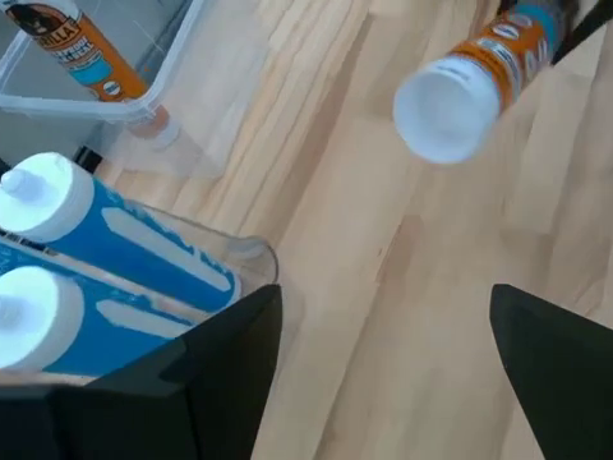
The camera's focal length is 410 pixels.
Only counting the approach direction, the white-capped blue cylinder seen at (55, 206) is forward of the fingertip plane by 10.5 centimeters.
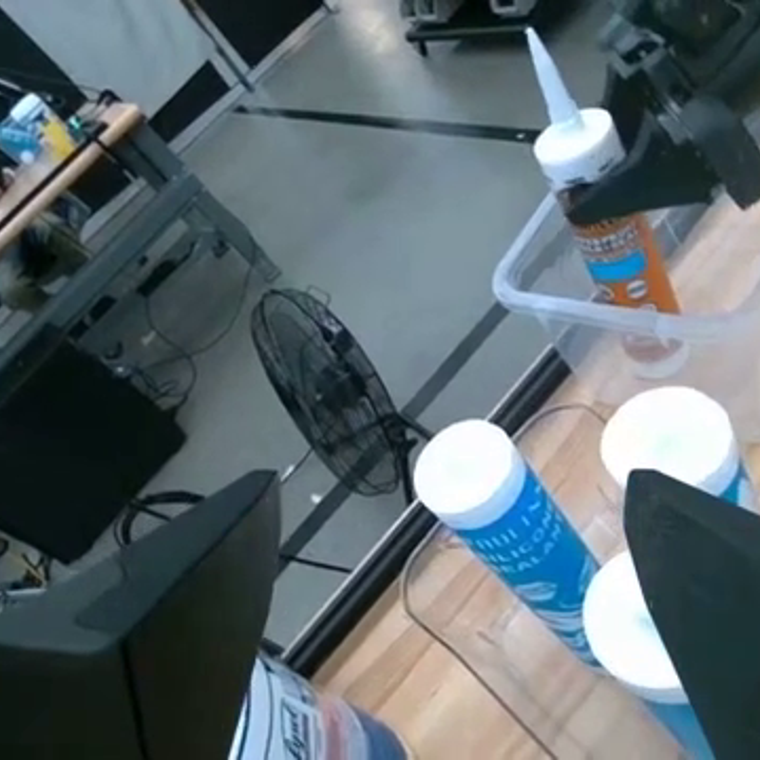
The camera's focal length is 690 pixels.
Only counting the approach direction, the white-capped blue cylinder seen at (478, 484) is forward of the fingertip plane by 16.2 centimeters.
